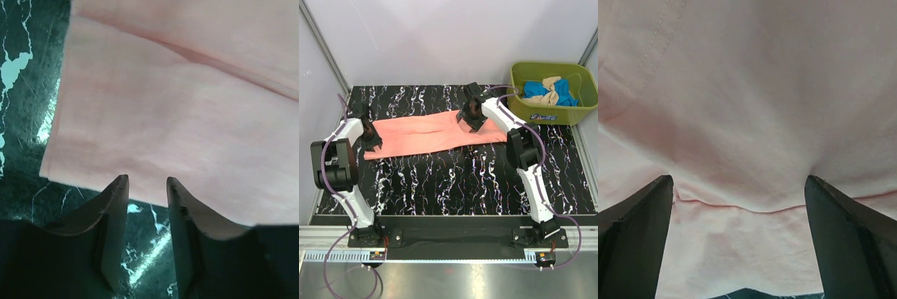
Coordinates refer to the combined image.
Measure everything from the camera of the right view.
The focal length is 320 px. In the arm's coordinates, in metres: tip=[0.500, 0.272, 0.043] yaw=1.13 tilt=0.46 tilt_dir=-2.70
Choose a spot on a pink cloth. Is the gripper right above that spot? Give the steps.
Pink cloth: pixel (787, 67)
Where the gripper would land: (750, 162)
Gap right in the picture ≈ 0.016 m
Gap up in the picture ≈ 0.053 m
Picture right, in the arm's axes = (cos(yaw), sin(yaw)) = (cos(1.13), sin(1.13)) = (0.427, 0.904)
Picture up, in the arm's axes = (-sin(yaw), cos(yaw)) = (-0.904, 0.427)
Move = gap right * picture right + gap up * picture up = 0.016 * (0.427, 0.904) + 0.053 * (-0.904, 0.427) = (-0.041, 0.037) m
New position = tip + move = (0.500, 0.272) + (-0.041, 0.037) = (0.459, 0.309) m
Distance to move = sqrt((-0.041)^2 + 0.037^2) = 0.055 m
Lined up (within 0.02 m)? 0.055 >= 0.02, so no
